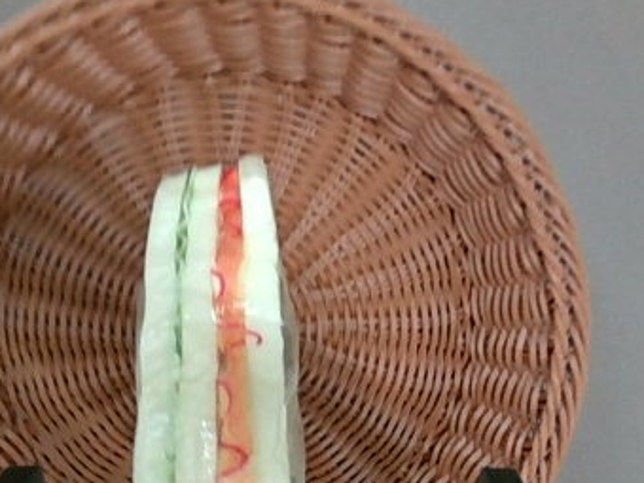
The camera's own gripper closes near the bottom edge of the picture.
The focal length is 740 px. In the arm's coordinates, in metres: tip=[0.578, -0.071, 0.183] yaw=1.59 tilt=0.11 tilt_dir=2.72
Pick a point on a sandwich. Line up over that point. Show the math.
Sandwich: pixel (214, 368)
Going straight down, the gripper lands at: (274, 391)
Gap right in the image ≈ -0.019 m
Gap up in the image ≈ 0.006 m
Image right, in the arm's axes = (cos(yaw), sin(yaw)) = (cos(1.59), sin(1.59)) = (-0.019, 1.000)
Image up, in the arm's axes = (-sin(yaw), cos(yaw)) = (-1.000, -0.019)
Move = gap right × image right + gap up × image up = -0.019 × (-0.019, 1.000) + 0.006 × (-1.000, -0.019) = (-0.006, -0.019) m
New position = tip + move = (0.578, -0.071) + (-0.006, -0.019) = (0.572, -0.090) m
Distance to move = √((-0.006)² + (-0.019)²) = 0.01992 m
Lined up already (within 0.02 m)? 0.01992 < 0.02, so yes
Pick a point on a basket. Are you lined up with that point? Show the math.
Basket: pixel (451, 178)
Going straight down, the gripper lands at: (274, 391)
Gap right in the image ≈ 0.077 m
Gap up in the image ≈ 0.070 m
Image right, in the arm's axes = (cos(yaw), sin(yaw)) = (cos(1.59), sin(1.59)) = (-0.019, 1.000)
Image up, in the arm's axes = (-sin(yaw), cos(yaw)) = (-1.000, -0.019)
Move = gap right × image right + gap up × image up = 0.077 × (-0.019, 1.000) + 0.070 × (-1.000, -0.019) = (-0.071, 0.076) m
New position = tip + move = (0.578, -0.071) + (-0.071, 0.076) = (0.507, 0.005) m
Distance to move = √((-0.071)² + 0.076²) = 0.104 m
Lined up (within 0.02 m)? 0.104 ≥ 0.02, so no
